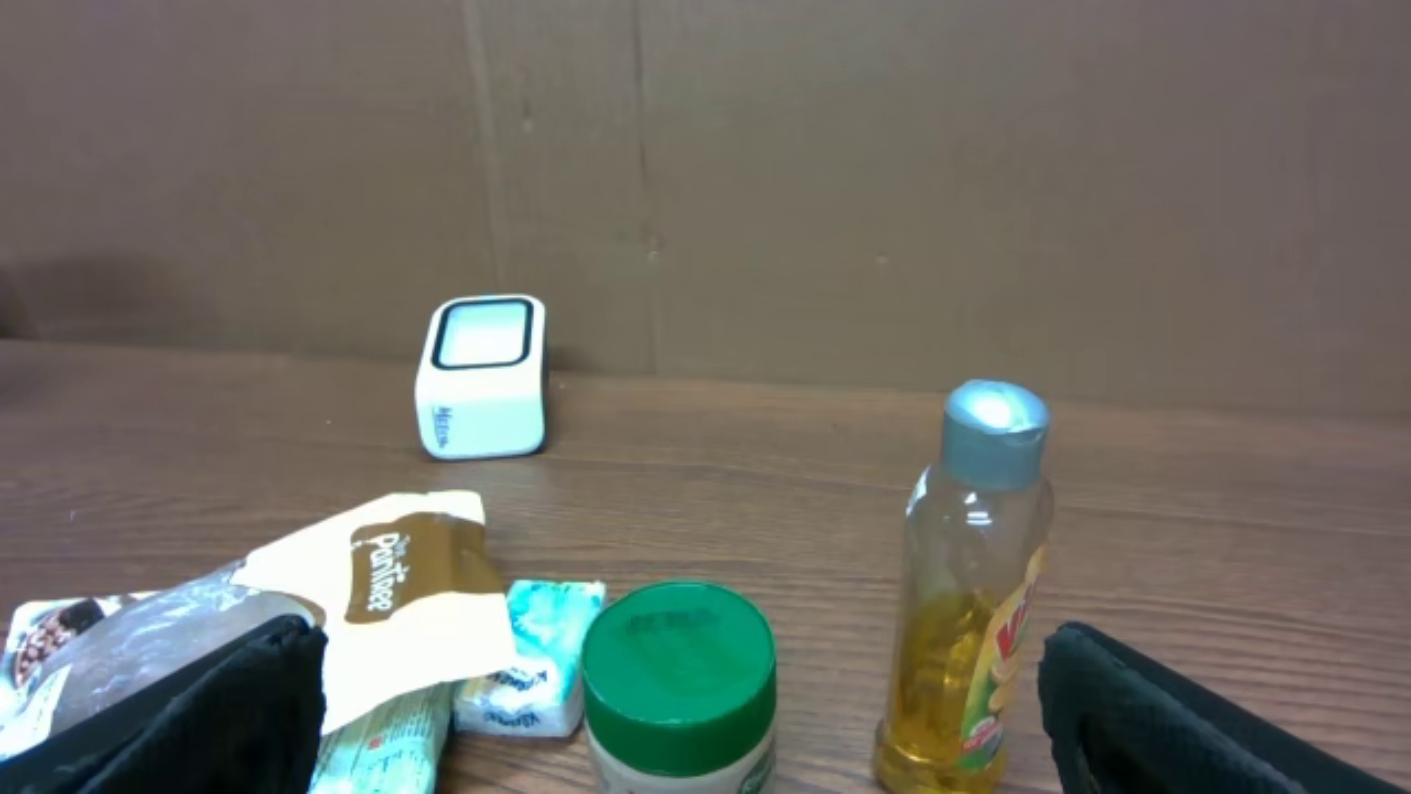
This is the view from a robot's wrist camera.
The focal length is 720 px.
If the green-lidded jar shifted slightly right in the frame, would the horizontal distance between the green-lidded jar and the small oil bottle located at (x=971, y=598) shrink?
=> yes
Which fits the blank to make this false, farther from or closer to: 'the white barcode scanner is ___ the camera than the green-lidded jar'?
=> closer to
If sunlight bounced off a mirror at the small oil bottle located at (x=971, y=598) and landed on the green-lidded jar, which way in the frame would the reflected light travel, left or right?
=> left
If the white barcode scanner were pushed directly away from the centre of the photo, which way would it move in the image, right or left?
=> left
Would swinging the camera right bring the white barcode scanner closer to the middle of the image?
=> no
